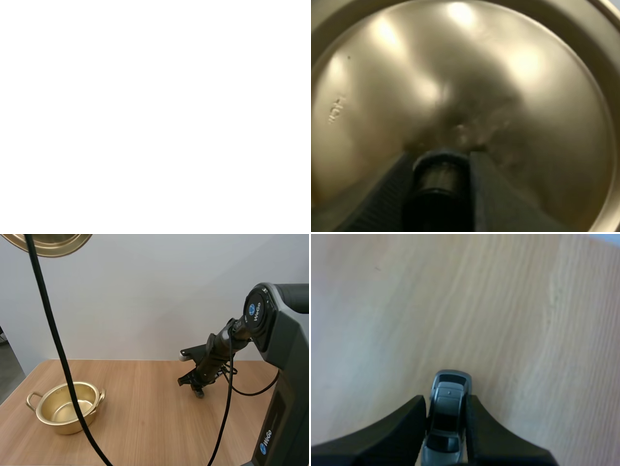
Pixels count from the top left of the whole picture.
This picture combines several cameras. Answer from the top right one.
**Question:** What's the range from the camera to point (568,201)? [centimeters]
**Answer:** 15.4 cm

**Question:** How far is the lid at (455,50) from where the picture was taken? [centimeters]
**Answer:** 14.2 cm

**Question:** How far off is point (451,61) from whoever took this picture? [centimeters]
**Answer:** 14.2 cm

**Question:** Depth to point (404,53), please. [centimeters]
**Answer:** 14.4 cm

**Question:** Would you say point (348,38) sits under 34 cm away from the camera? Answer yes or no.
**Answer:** yes

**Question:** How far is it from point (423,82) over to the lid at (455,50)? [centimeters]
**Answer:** 2.0 cm

